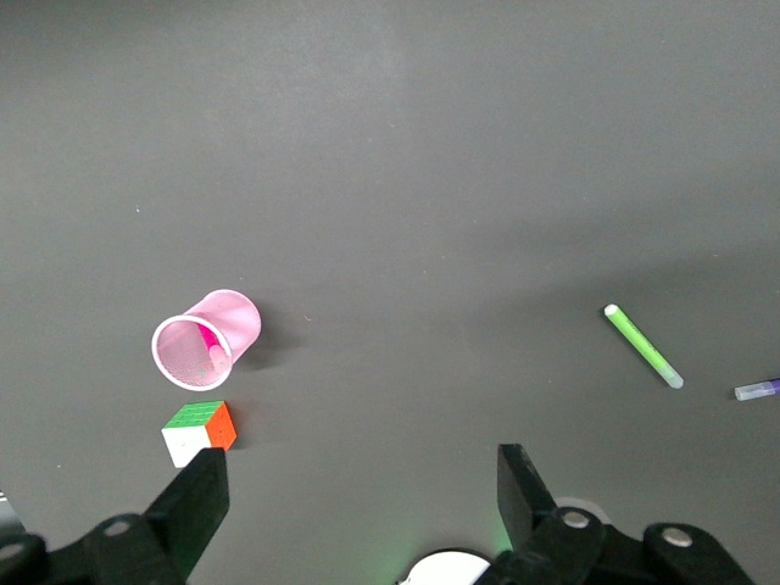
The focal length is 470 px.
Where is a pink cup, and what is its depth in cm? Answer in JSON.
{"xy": [232, 318], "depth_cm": 54.3}
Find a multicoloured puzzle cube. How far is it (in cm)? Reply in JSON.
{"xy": [198, 430], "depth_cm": 59.2}
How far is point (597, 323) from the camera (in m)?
0.543
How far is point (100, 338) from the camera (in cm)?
63.0
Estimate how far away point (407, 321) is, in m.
0.571
